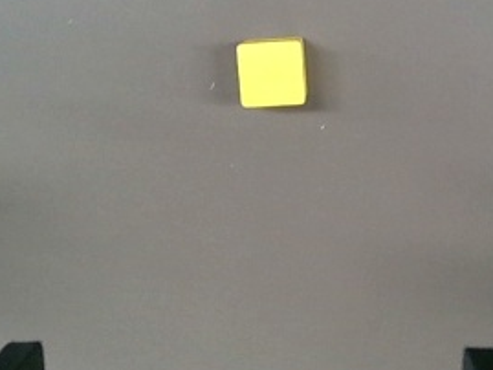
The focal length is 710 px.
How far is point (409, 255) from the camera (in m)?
0.616
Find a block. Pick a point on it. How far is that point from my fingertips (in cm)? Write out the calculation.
Where the fingertips would meet: pixel (260, 365), depth ≈ 16.4 cm
Block: pixel (272, 74), depth ≈ 54.5 cm
Ahead = object depth - fingertip depth = 54.5 - 16.4 = 38.1 cm
Right of the fingertips ≈ -1.6 cm
Down from the fingertips ≈ -8.5 cm
Total distance = sqrt(ahead^2 + right^2 + down^2) = sqrt(38.1^2 + (-1.6)^2 + (-8.5)^2) = 39.1 cm
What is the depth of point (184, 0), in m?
0.587
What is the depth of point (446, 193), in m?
0.605
